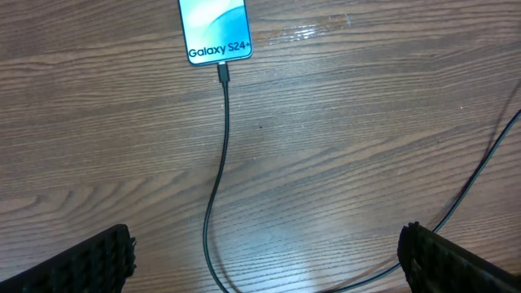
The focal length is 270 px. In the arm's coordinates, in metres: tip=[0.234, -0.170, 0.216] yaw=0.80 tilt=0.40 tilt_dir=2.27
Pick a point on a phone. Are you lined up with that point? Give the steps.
Phone: at (214, 19)
Going straight down, the gripper lands at: (251, 163)
Gap right in the image ≈ -0.043 m
Gap up in the image ≈ 0.165 m
Image right, in the arm's axes = (cos(yaw), sin(yaw)) = (cos(0.80), sin(0.80)) = (0.697, 0.717)
Image up, in the arm's axes = (-sin(yaw), cos(yaw)) = (-0.717, 0.697)
Move = gap right × image right + gap up × image up = -0.043 × (0.697, 0.717) + 0.165 × (-0.717, 0.697) = (-0.148, 0.084) m
Goal = tip + move = (0.234, -0.170) + (-0.148, 0.084) = (0.086, -0.086) m
Length of the move = √((-0.148)² + 0.084²) = 0.170 m
Lined up (within 0.02 m)? 0.170 ≥ 0.02, so no
